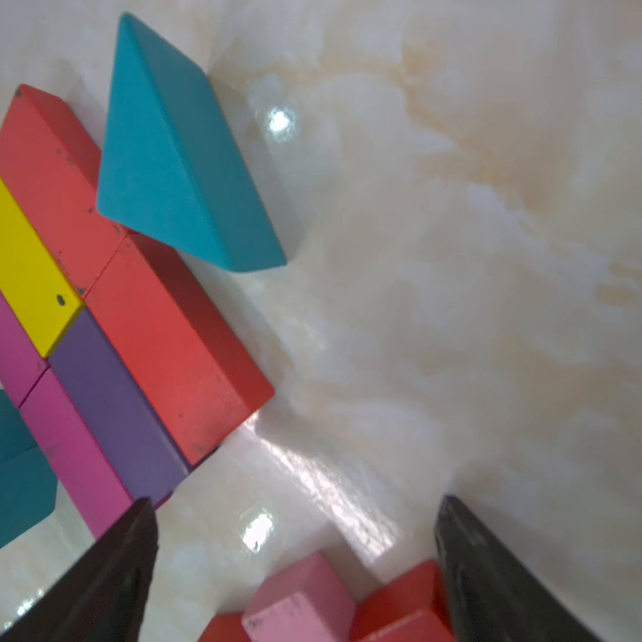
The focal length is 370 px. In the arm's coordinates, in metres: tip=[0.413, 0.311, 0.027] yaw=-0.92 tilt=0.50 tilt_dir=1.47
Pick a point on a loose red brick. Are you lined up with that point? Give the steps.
Loose red brick: pixel (401, 619)
Where the gripper would land: (317, 489)
Gap right in the image: about 0.026 m
Gap up in the image: about -0.020 m
Image right, in the arm's axes = (cos(yaw), sin(yaw)) = (cos(-0.92), sin(-0.92)) = (0.606, -0.796)
Image up, in the arm's axes = (-sin(yaw), cos(yaw)) = (0.796, 0.606)
Move = gap right * image right + gap up * image up = 0.026 * (0.606, -0.796) + (-0.020) * (0.796, 0.606) = (0.000, -0.033) m
Target = tip + move = (0.413, 0.311) + (0.000, -0.033) = (0.413, 0.278) m
Length of the move = sqrt(0.000^2 + (-0.033)^2) = 0.033 m
Lined up (within 0.02 m)? 0.033 >= 0.02, so no
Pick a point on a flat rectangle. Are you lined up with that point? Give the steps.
Flat rectangle: pixel (100, 340)
Where the gripper would land: (317, 489)
Gap right in the image: about -0.068 m
Gap up in the image: about 0.039 m
Image right, in the arm's axes = (cos(yaw), sin(yaw)) = (cos(-0.92), sin(-0.92)) = (0.606, -0.796)
Image up, in the arm's axes = (-sin(yaw), cos(yaw)) = (0.796, 0.606)
Move = gap right * image right + gap up * image up = -0.068 * (0.606, -0.796) + 0.039 * (0.796, 0.606) = (-0.010, 0.078) m
Target = tip + move = (0.413, 0.311) + (-0.010, 0.078) = (0.403, 0.389) m
Length of the move = sqrt((-0.010)^2 + 0.078^2) = 0.079 m
Lined up (within 0.02 m)? 0.079 >= 0.02, so no
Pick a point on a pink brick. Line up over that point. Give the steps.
Pink brick: pixel (300, 602)
Where the gripper would land: (317, 489)
Gap right in the image: about 0.000 m
Gap up in the image: about -0.024 m
Image right, in the arm's axes = (cos(yaw), sin(yaw)) = (cos(-0.92), sin(-0.92)) = (0.606, -0.796)
Image up, in the arm's axes = (-sin(yaw), cos(yaw)) = (0.796, 0.606)
Move = gap right * image right + gap up * image up = 0.000 * (0.606, -0.796) + (-0.024) * (0.796, 0.606) = (-0.019, -0.015) m
Target = tip + move = (0.413, 0.311) + (-0.019, -0.015) = (0.394, 0.296) m
Length of the move = sqrt((-0.019)^2 + (-0.015)^2) = 0.024 m
Already lined up (within 0.02 m)? 0.024 >= 0.02, so no
